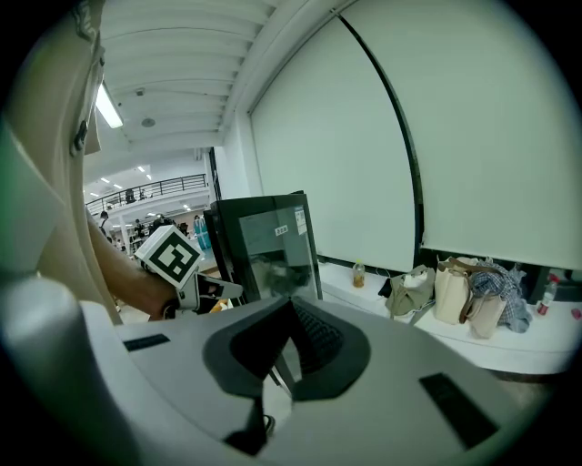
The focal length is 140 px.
the point at (258, 215) distance from viewpoint:
13.1 in
range to the point at (235, 179):
86.2 in
less depth (the point at (373, 160) vs the point at (312, 144)):
the point at (373, 160)
depth at the point at (336, 215):
41.2 in
deeper of the point at (274, 139) and the point at (317, 121):
the point at (274, 139)
the point at (336, 215) ↔ the point at (235, 179) distance:
73.6 in
